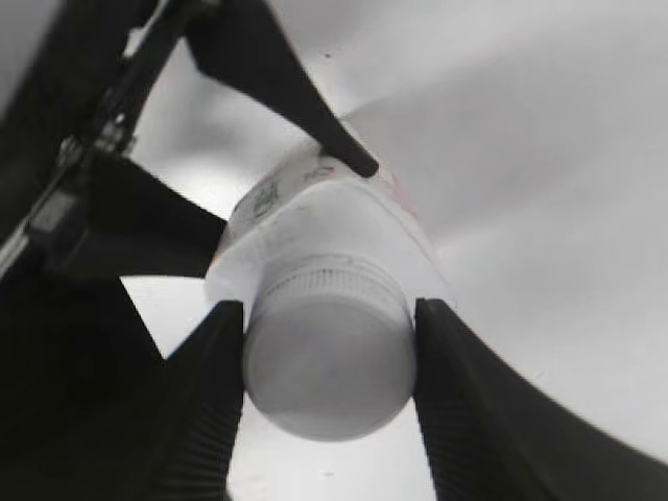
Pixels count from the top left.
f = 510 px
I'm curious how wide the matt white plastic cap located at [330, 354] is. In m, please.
The matt white plastic cap located at [330, 354]: about 0.03 m.
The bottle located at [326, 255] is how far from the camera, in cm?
The camera is 12 cm from the bottle located at [326, 255].
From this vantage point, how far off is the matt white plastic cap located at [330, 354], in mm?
106 mm.
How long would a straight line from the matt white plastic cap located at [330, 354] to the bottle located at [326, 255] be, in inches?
Approximately 1 in.
